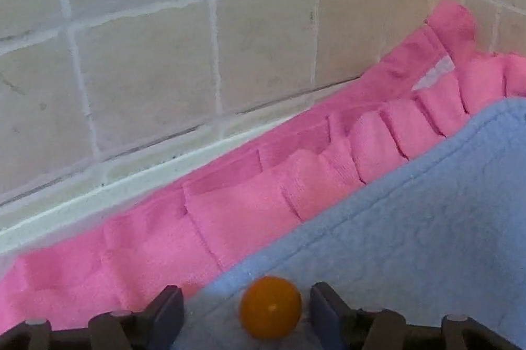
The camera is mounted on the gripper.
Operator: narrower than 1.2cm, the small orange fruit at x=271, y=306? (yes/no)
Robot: No.
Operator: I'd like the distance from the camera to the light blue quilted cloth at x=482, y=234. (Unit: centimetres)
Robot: 18.4cm.
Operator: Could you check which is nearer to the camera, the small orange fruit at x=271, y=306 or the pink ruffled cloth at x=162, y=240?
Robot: The small orange fruit.
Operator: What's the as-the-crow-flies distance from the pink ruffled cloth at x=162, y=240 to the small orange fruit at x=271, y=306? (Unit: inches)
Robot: 2.9in.
